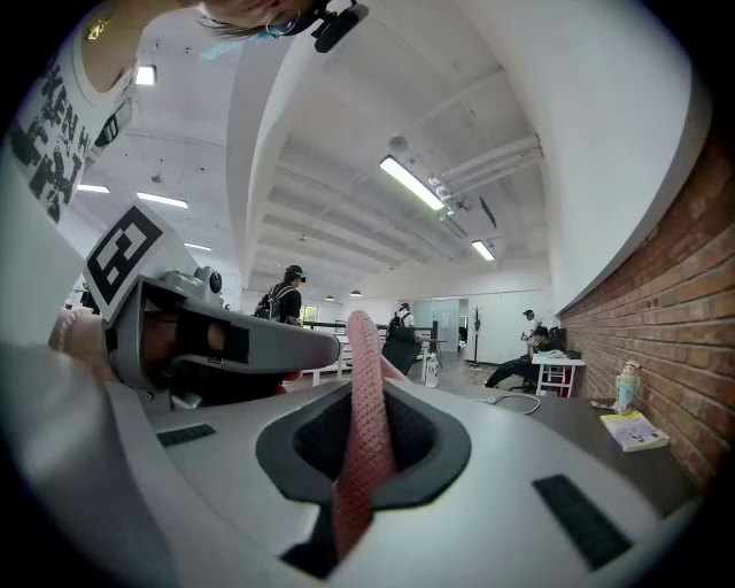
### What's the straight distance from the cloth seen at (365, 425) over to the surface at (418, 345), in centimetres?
192.5 cm

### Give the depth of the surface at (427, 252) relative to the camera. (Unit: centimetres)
568.6 cm

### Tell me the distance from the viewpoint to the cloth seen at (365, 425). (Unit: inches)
2.8 in

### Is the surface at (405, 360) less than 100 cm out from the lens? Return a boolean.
false

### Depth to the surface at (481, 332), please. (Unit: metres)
4.737 m

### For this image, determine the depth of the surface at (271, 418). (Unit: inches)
2.0 in

